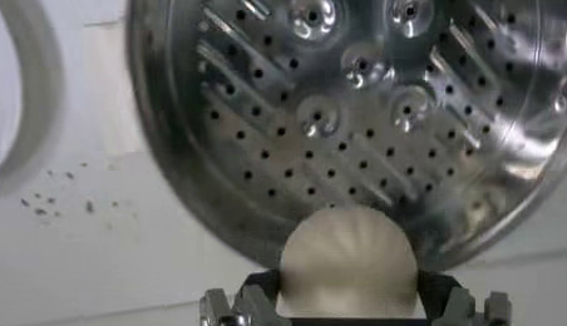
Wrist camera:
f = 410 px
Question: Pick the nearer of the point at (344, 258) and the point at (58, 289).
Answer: point at (344, 258)

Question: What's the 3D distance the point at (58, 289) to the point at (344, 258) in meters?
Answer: 0.467

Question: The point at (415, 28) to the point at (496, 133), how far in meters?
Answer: 0.111

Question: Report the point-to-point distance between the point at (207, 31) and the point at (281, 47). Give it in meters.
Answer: 0.053

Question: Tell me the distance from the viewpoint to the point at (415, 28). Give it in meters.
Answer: 0.302

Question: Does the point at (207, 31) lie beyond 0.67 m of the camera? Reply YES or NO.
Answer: NO

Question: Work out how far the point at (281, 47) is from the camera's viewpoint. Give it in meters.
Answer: 0.309

